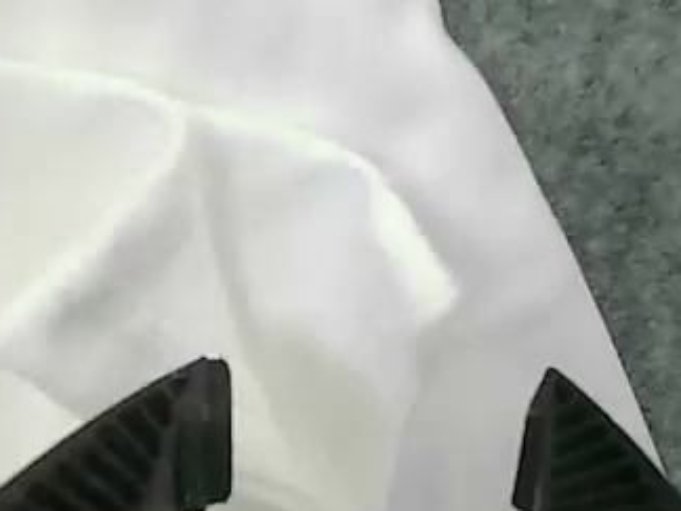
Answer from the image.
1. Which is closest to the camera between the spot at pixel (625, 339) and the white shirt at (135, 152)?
The white shirt at (135, 152)
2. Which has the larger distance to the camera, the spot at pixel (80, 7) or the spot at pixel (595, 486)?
The spot at pixel (80, 7)
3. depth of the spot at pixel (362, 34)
Approximately 140 mm
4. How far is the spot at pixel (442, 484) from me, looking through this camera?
Approximately 158 mm
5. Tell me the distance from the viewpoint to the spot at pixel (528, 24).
Approximately 157 mm
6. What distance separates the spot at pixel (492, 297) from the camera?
Approximately 152 mm
